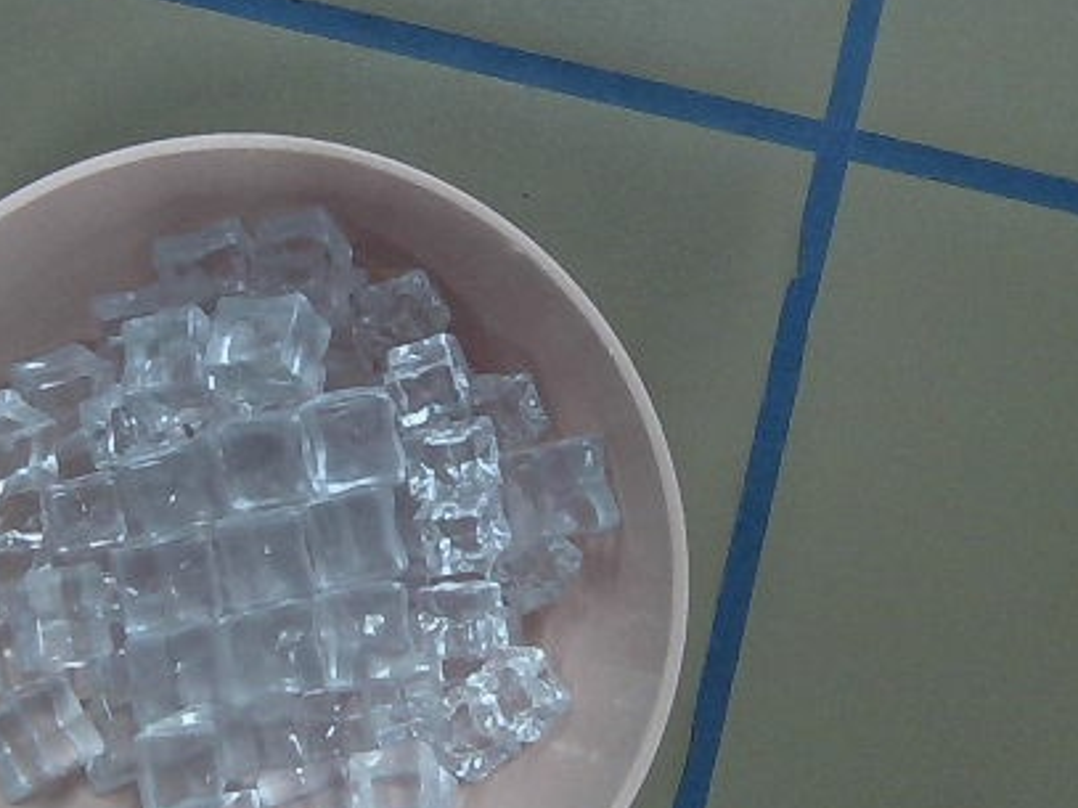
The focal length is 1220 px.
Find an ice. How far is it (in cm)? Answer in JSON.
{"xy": [33, 735], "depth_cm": 32.1}
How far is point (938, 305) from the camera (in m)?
0.38
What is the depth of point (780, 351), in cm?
37.6
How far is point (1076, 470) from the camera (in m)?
0.38
